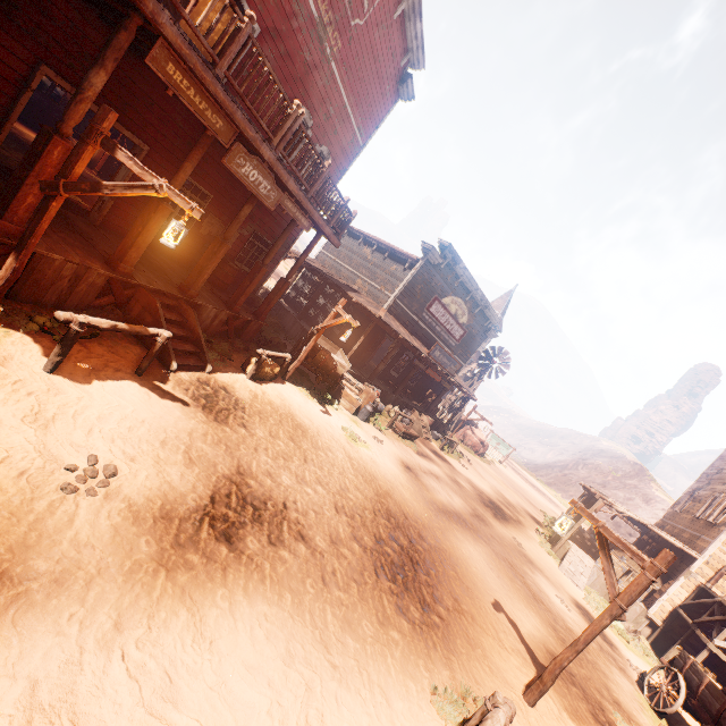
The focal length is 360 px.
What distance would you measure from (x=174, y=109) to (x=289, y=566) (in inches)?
407

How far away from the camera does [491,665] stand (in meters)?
6.23

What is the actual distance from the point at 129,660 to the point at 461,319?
22.1 meters

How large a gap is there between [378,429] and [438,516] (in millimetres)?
4784

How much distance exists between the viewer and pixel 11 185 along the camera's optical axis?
5203 millimetres

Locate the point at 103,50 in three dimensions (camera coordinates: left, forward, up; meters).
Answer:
(3.58, 5.01, 4.31)

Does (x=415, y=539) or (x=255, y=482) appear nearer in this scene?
(x=255, y=482)

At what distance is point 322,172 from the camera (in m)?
9.65

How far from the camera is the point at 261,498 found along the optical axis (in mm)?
5883

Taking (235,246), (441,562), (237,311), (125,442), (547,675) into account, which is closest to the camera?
(125,442)

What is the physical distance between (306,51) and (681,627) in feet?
82.5

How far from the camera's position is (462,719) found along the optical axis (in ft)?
15.0

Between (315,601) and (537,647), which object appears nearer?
(315,601)

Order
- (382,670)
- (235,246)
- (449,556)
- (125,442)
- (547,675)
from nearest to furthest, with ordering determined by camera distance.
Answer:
(382,670) → (125,442) → (547,675) → (449,556) → (235,246)

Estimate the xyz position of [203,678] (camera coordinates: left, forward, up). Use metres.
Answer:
(1.38, 3.14, -2.74)

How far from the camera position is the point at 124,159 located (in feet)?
15.9

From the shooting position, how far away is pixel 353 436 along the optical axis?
11844mm

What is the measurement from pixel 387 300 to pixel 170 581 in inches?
644

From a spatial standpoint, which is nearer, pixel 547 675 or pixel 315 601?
pixel 315 601

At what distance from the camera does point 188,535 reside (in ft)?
14.2

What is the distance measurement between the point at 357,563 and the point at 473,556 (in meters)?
5.43

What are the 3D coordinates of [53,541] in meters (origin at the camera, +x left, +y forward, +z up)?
(2.79, 3.28, -1.61)

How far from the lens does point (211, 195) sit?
11.2 metres
